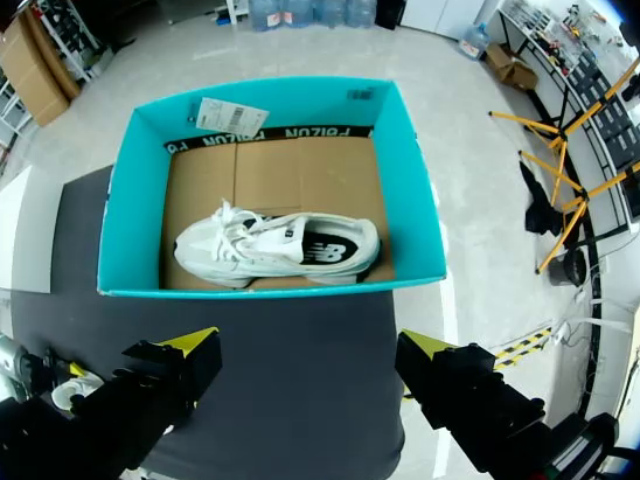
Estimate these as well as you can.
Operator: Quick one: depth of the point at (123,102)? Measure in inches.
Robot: 55.0 inches
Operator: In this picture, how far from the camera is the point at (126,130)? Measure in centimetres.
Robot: 25.8 centimetres
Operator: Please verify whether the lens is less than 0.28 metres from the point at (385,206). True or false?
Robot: false
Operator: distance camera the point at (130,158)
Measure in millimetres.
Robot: 273 millimetres
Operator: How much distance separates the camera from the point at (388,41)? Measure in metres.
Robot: 1.682 metres
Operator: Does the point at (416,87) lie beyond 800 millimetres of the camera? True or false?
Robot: true
